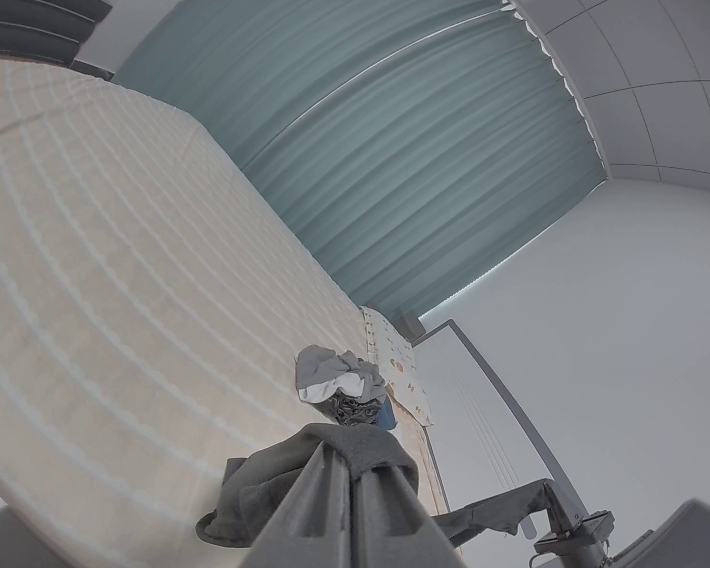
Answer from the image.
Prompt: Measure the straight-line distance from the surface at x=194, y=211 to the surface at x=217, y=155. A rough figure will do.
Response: 27 inches

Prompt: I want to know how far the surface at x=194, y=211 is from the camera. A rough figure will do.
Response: 24 inches

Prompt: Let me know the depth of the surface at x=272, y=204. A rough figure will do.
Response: 66 inches

